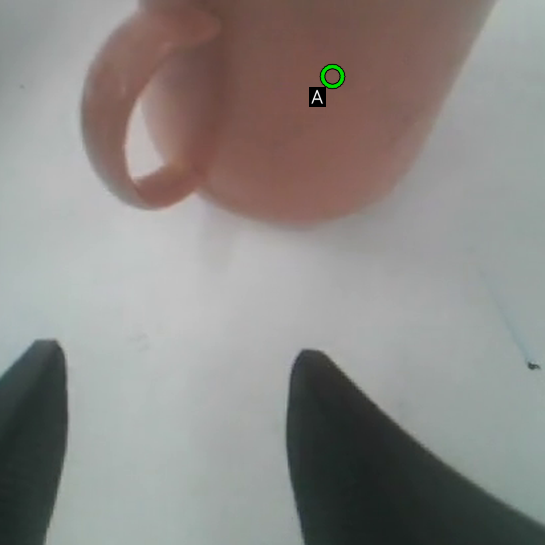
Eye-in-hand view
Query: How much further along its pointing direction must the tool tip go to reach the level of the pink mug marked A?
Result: 38 millimeters
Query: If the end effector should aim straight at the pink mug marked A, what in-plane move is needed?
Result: 29 millimeters right, 57 millimeters up
